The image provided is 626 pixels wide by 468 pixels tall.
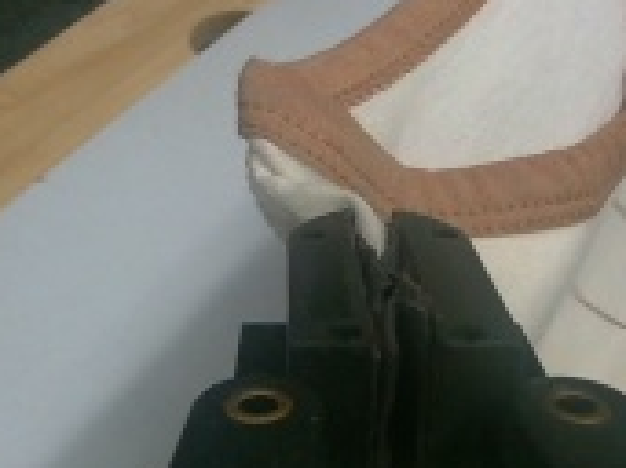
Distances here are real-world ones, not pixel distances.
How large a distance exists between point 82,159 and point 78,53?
11.3 cm

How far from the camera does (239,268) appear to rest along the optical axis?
0.322m

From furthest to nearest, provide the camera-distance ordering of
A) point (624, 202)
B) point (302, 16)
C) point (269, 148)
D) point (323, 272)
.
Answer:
point (302, 16)
point (624, 202)
point (269, 148)
point (323, 272)

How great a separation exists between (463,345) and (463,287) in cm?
1.3

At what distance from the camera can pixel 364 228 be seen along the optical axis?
0.122 m

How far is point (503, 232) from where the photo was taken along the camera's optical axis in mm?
142

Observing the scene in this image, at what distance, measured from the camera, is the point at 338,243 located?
0.105 meters

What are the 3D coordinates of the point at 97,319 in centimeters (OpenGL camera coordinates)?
(-8.4, -3.4, -30.8)

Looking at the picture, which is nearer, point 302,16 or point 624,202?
point 624,202

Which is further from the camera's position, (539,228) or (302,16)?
(302,16)

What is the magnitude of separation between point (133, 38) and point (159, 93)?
0.275 ft

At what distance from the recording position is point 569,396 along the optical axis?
0.240ft

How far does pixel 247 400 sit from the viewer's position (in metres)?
0.075

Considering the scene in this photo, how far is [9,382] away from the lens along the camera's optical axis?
29.0 cm

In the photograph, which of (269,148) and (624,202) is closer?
(269,148)

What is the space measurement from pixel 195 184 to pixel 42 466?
138 millimetres

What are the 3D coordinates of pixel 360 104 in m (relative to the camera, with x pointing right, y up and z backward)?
(0.009, 0.024, -0.146)

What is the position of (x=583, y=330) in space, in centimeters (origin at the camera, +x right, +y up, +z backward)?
(10.2, -3.7, -29.9)

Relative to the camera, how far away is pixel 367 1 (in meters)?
0.438

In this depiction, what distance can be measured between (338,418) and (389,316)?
15 mm

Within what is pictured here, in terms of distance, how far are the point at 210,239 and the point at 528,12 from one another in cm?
19.4

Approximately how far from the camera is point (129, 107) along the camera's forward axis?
1.268ft

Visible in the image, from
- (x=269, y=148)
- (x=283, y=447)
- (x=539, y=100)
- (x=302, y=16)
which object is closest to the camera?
(x=283, y=447)
